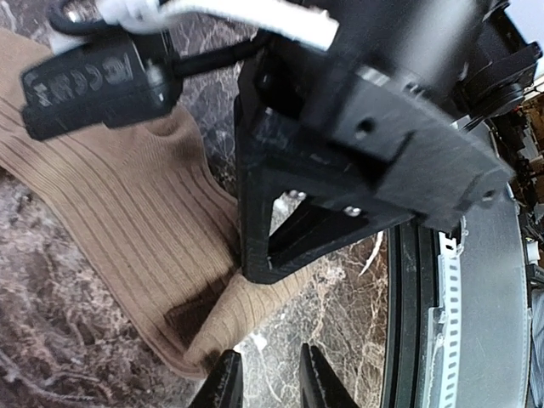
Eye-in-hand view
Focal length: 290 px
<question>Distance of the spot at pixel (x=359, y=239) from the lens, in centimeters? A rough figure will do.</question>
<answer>11 cm</answer>
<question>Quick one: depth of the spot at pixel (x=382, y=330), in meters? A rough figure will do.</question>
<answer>0.18 m</answer>
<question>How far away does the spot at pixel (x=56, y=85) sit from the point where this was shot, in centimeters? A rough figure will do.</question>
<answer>6 cm</answer>
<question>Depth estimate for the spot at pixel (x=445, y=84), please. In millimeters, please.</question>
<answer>66 mm</answer>
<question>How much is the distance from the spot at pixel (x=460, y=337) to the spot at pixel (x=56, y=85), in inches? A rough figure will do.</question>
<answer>14 in</answer>
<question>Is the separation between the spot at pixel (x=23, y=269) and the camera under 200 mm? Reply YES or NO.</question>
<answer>YES</answer>
